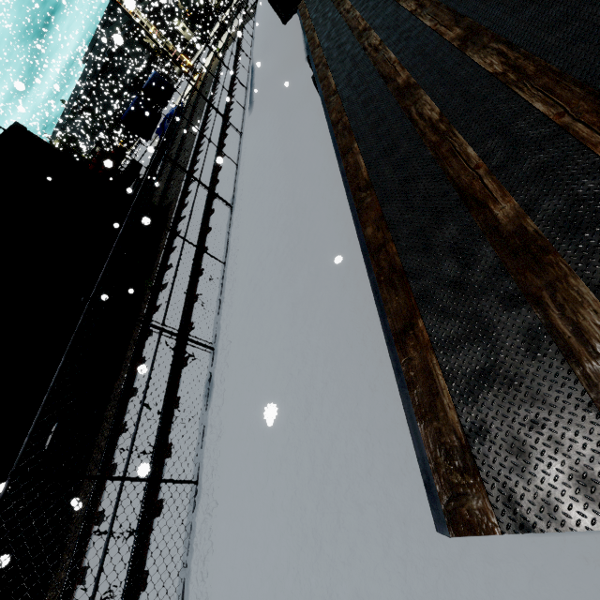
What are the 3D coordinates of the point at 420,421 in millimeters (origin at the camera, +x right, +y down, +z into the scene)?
(573, 577, 1427)

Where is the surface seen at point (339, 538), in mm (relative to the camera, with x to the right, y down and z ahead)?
(369, 2210, 2779)

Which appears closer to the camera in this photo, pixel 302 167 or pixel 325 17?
pixel 325 17

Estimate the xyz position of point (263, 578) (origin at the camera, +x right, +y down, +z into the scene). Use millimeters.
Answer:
(-360, 2782, 2992)

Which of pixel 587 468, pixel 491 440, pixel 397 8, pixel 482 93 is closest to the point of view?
pixel 587 468

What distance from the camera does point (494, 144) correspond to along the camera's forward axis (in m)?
1.84

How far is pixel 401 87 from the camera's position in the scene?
2.76 meters

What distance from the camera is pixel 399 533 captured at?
8.56ft

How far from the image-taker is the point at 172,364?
563 centimetres

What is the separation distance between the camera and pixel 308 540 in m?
2.92

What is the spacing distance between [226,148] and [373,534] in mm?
11195

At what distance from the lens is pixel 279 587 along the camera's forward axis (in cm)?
287

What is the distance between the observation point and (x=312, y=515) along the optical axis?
3.00 metres

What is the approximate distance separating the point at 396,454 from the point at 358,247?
2.85m

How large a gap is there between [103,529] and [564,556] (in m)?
6.39

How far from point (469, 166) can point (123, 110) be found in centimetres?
6857

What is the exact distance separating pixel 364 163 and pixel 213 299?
443 cm

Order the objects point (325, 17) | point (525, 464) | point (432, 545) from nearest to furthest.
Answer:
point (525, 464)
point (432, 545)
point (325, 17)

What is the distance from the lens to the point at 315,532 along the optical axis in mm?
2914

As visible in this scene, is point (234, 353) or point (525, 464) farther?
point (234, 353)

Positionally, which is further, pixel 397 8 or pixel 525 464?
pixel 397 8

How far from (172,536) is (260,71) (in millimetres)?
16860

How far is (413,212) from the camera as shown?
203 centimetres
